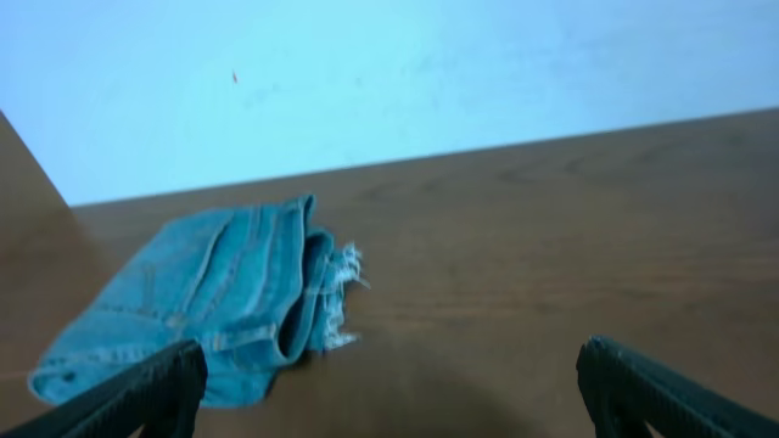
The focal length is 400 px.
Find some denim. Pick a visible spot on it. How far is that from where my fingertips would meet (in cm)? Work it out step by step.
Where the fingertips would meet: pixel (389, 359), depth ≈ 9.5 cm
Denim: pixel (231, 284), depth ≈ 36.5 cm
Ahead = object depth − fingertip depth = 36.5 − 9.5 = 27.0 cm
Right of the fingertips ≈ -14.8 cm
Down from the fingertips ≈ 2.6 cm
Straight-line distance = √(ahead² + right² + down²) = √(27.0² + (-14.8)² + 2.6²) = 30.9 cm
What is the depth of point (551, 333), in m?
0.337
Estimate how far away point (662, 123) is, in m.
0.635
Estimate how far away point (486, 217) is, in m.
0.488
